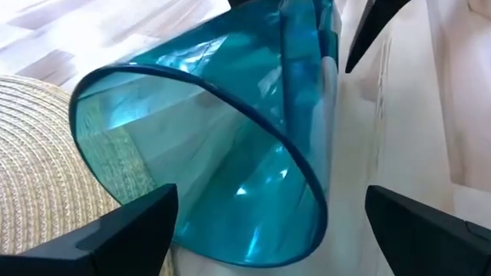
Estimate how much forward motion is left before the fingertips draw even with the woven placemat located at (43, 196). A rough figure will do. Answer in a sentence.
The axial distance from the jaws to the woven placemat located at (43, 196) is 3 centimetres.
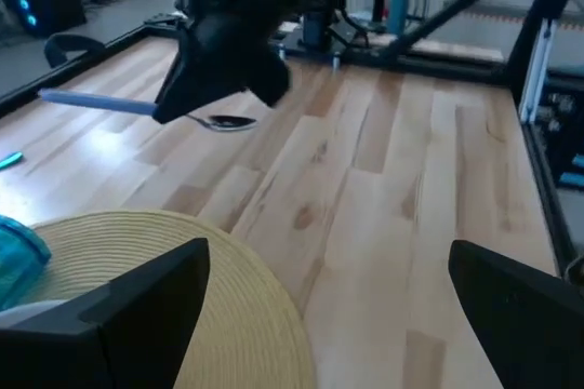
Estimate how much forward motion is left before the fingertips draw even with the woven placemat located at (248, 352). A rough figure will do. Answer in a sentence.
The axial distance from the jaws to the woven placemat located at (248, 352) is 12 centimetres.
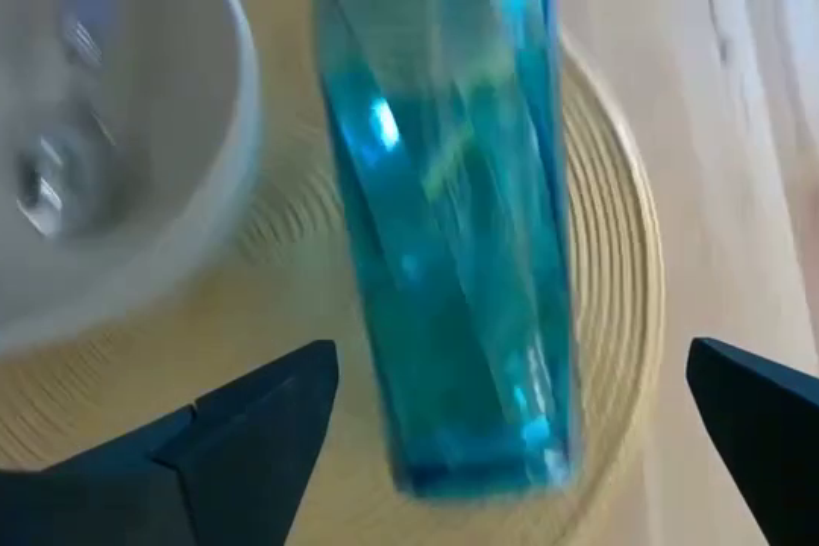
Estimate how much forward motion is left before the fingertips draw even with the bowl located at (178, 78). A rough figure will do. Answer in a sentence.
The axial distance from the jaws to the bowl located at (178, 78) is 13 centimetres.
